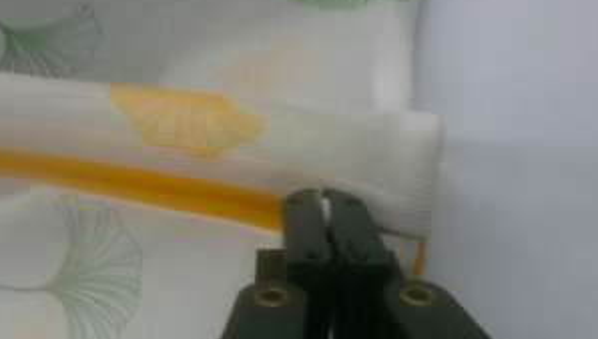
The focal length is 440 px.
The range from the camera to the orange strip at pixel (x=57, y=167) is 14.1 centimetres.
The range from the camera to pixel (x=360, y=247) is 8.0 centimetres.
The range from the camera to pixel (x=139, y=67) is 18.3 centimetres.
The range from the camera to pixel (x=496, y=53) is 17.5 centimetres.
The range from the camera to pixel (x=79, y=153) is 13.2 centimetres.
